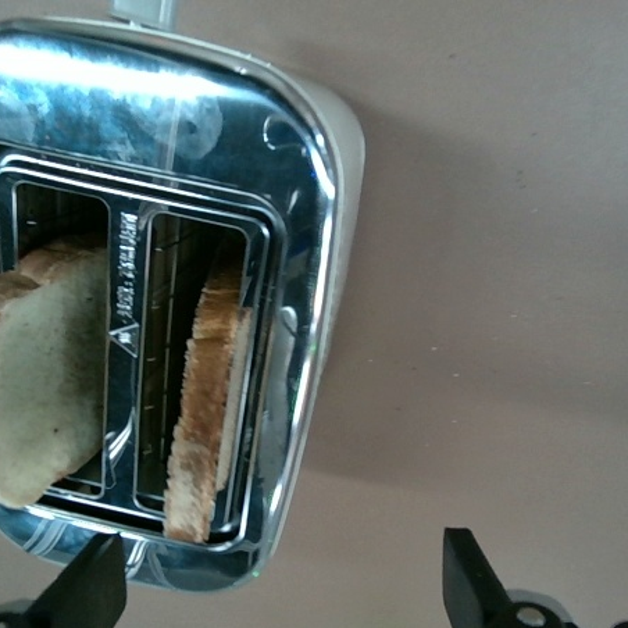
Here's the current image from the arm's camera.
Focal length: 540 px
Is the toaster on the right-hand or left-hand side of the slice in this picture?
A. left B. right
B. right
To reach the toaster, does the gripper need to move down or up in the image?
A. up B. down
A. up
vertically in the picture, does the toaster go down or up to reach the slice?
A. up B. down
B. down
